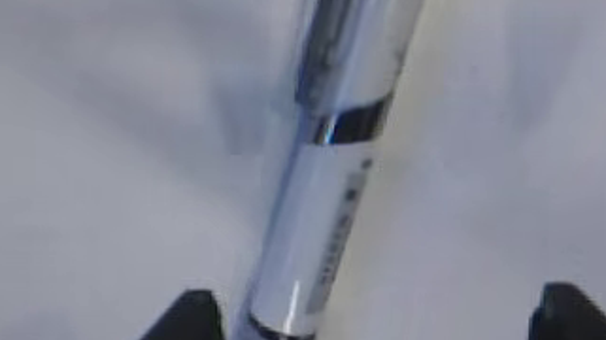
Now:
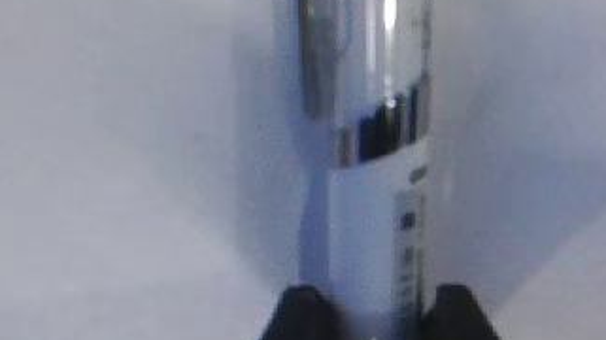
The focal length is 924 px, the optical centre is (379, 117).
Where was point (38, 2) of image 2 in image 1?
out of view
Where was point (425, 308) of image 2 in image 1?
on the gripper
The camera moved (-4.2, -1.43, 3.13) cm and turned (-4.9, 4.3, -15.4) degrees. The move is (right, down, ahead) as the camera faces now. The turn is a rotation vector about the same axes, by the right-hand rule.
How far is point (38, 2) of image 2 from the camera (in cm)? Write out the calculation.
In image 1: out of view, so can't triangulate
Depth by eye ≈ 10.9 cm
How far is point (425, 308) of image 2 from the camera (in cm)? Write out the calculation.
In image 1: it moves with the camera, so can't triangulate
Depth by eye ≈ 11.1 cm
